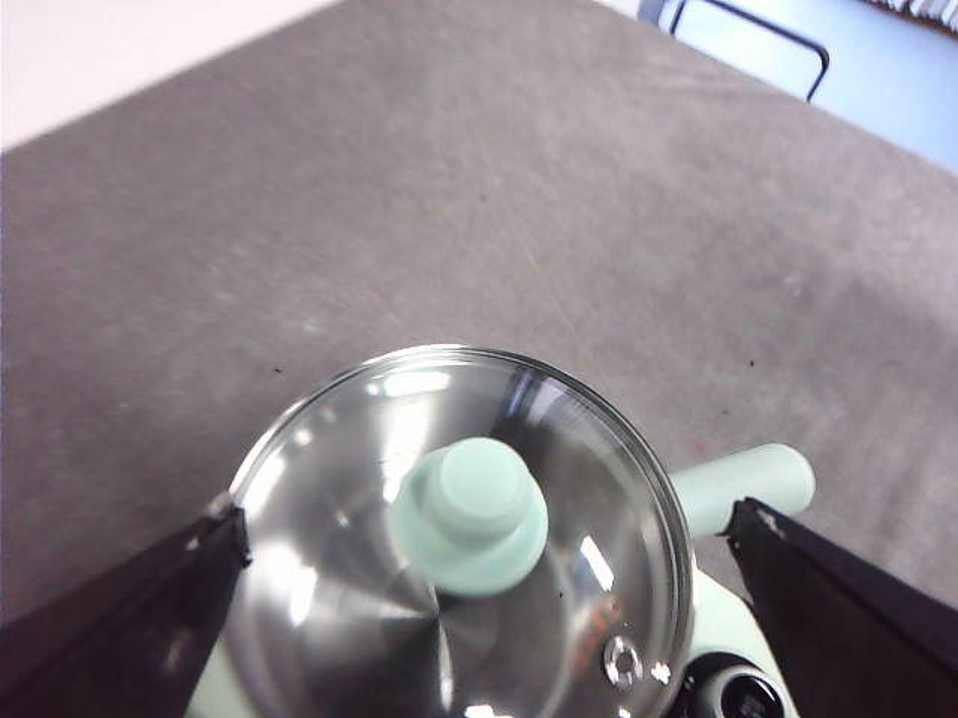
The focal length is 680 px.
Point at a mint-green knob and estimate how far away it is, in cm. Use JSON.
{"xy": [467, 512], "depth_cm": 19.4}
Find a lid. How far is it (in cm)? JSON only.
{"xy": [374, 486], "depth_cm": 22.8}
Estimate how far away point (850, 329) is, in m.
0.525
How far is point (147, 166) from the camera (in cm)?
51.4
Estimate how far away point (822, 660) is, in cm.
9.4
